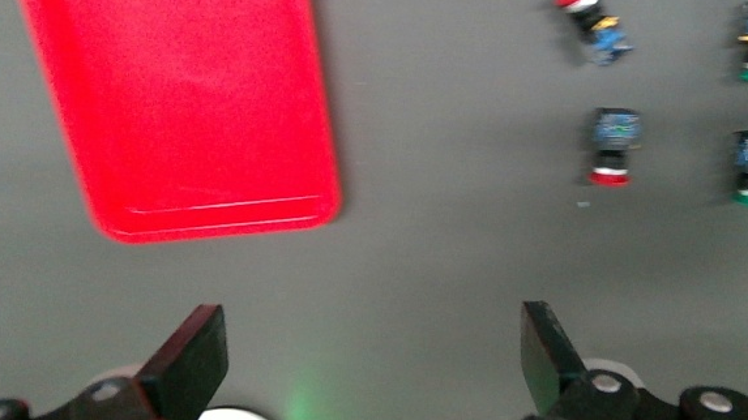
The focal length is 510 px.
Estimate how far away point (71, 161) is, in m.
0.544
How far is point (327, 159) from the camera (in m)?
0.517
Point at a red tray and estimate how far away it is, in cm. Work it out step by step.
Pixel: (169, 61)
Edges: (49, 88), (318, 46)
Size in the image = √((318 - 49)² + (88 - 46)²) = 272 px
Physical size ≈ 27.1 cm
Distance from the camera = focal length · physical size / size in the image = 510 · 27.1 / 272 = 50.8 cm
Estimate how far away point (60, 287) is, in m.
0.593
